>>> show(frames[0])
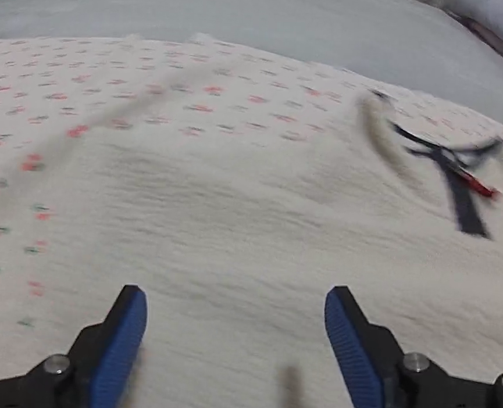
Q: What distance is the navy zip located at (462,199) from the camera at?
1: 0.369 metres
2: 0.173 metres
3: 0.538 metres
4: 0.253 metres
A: 4
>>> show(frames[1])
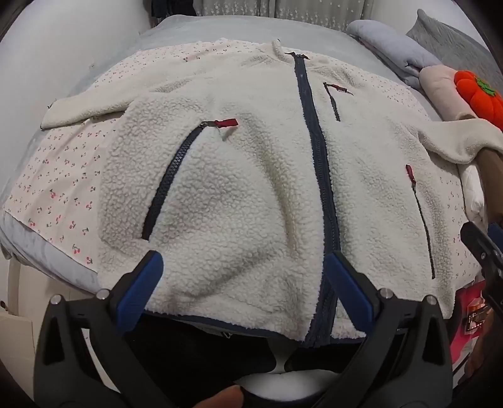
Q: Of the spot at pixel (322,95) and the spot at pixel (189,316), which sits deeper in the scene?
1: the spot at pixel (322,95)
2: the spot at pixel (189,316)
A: 1
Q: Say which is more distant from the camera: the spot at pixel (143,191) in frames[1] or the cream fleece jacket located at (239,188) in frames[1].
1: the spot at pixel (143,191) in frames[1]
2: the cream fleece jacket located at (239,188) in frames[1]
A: 2
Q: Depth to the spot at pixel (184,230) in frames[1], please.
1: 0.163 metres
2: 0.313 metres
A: 1
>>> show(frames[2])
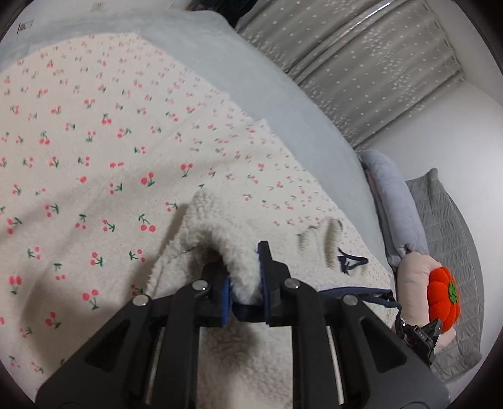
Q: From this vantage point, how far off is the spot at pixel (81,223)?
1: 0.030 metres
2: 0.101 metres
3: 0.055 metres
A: 2
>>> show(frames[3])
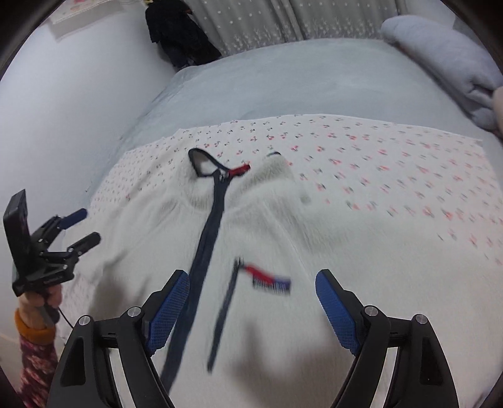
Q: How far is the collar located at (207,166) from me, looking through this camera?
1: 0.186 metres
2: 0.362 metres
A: 2
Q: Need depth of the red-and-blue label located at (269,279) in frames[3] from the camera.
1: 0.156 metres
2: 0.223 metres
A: 2
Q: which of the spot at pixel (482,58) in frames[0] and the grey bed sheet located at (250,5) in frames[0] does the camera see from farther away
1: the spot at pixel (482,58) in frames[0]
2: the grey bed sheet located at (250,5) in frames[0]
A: 1
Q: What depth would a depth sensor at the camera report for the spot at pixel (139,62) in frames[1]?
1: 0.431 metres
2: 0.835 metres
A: 1
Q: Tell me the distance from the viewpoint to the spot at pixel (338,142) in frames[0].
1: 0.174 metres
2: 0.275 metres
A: 2
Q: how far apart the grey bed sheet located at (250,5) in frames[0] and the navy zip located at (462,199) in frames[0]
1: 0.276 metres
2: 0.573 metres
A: 2
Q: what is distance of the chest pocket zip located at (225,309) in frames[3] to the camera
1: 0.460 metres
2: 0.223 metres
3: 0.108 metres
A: 2
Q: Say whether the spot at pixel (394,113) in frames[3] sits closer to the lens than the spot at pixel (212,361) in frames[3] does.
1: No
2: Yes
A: 1
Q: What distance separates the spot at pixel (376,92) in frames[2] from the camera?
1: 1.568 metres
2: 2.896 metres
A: 1
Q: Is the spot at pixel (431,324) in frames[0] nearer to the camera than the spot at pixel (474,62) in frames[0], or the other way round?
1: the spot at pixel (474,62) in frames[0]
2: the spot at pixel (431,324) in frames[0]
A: 2
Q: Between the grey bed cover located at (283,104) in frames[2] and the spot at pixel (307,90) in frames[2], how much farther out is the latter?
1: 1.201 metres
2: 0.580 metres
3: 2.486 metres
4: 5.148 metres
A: 1
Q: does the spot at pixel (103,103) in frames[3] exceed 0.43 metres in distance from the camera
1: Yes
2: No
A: 1
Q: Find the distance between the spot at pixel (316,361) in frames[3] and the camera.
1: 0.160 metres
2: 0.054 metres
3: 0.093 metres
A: 1
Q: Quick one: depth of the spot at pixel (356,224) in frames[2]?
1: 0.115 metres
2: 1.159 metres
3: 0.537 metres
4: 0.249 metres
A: 3
